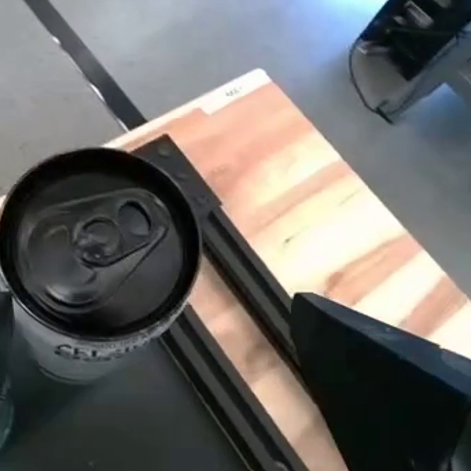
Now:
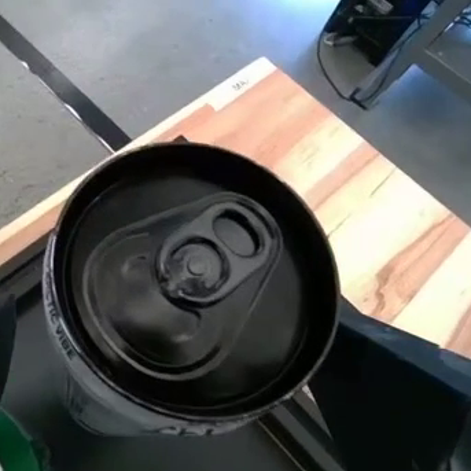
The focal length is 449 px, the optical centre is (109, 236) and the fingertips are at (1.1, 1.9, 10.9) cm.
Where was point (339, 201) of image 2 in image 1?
[309, 207]
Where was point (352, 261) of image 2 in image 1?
[306, 263]
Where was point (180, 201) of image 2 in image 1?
[102, 190]
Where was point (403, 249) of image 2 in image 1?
[355, 259]
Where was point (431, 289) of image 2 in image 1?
[374, 297]
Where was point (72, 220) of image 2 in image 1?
[20, 196]
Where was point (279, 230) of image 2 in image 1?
[170, 219]
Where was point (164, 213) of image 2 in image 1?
[86, 198]
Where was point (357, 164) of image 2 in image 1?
[329, 177]
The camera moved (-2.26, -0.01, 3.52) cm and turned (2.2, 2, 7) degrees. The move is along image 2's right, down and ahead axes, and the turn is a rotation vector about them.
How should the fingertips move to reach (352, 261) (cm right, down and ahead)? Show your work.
In image 1: (306, 263)
Lens distortion: small
Without the rotation = (306, 263) rotated by (-2.2, -2, -7) degrees = (291, 257)
Shift in x = 291 − 352 = -61 px
Pixels from centre = 291 − 109 = 182 px
Depth = (focal length × move right − pixels from centre × move ahead) ÷ shift = (449 × (-2.26) − 182 × 3.52) ÷ (-61) = (-1014.74 − 640.64) ÷ (-61) = -1655.38 ÷ (-61) = 27.1 cm
Right of the camera = (x − centre x) × depth ÷ focal length = (352 − 109) × 27.1 ÷ 449 = 14.7 cm
Down from the camera = (y − centre y) × depth ÷ focal length = (261 − 236) × 27.1 ÷ 449 = 1.5 cm
From the fingertips = (right, down, depth) − fingertips = (14.7, 1.5, 27.1) − (1.1, 1.9, 10.9) = (13.6, -0.4, 16.2) cm
If I closed now, would that point be between the fingertips? no
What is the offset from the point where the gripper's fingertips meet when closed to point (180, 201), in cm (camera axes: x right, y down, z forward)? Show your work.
In image 1: (102, 190)
Lens distortion: small
Without the rotation = (102, 190) rotated by (-2.2, -2, -7) degrees = (82, 209)
Shift in x = 82 − 180 = -98 px
Pixels from centre = 82 − 109 = -27 px
Depth = (focal length × move right − pixels from centre × move ahead) ÷ shift = (449 × (-2.26) − (-27) × 3.52) ÷ (-98) = (-1014.74 − (-95.04)) ÷ (-98) = -919.7 ÷ (-98) = 9.4 cm
Right of the camera = (x − centre x) × depth ÷ focal length = (180 − 109) × 9.4 ÷ 449 = 1.5 cm
Down from the camera = (y − centre y) × depth ÷ focal length = (201 − 236) × 9.4 ÷ 449 = -0.7 cm
From the fingertips = (right, down, depth) − fingertips = (1.5, -0.7, 9.4) − (1.1, 1.9, 10.9) = (0.4, -2.6, -1.5) cm
If I closed now, would that point be between the fingertips? no
